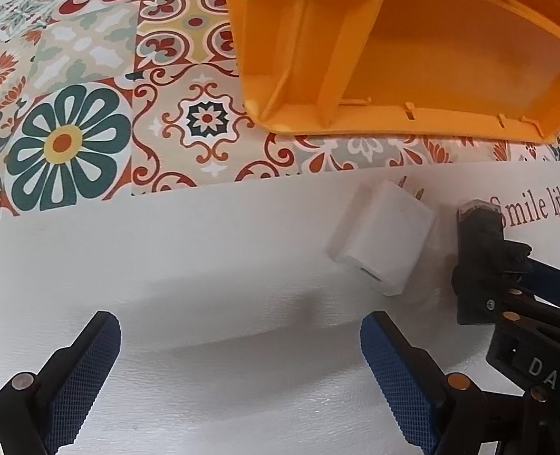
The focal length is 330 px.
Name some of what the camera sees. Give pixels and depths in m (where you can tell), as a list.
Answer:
- tablecloth [192, 395]: 0.135 m
- patterned tile band [60, 122]

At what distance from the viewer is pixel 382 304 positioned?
16.3 cm

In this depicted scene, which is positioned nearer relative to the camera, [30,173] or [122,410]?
[122,410]

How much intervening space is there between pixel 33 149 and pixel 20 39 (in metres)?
0.150

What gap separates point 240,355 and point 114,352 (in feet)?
0.206

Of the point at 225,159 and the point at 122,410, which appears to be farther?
the point at 225,159

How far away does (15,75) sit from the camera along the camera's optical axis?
6.87 inches

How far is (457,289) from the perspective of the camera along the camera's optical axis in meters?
0.168

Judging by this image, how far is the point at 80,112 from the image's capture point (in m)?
0.171

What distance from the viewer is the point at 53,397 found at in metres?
0.058

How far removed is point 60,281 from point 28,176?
0.241 feet

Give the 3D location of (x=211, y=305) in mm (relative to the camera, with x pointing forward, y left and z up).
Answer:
(150, 32, -38)

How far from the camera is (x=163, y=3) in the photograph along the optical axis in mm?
212

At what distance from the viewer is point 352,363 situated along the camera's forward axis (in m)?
0.151

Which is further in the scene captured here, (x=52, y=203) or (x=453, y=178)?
(x=453, y=178)

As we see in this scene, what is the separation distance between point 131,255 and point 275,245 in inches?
2.89

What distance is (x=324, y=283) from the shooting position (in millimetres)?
161

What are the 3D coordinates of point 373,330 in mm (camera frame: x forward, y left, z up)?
(106, -33, -35)
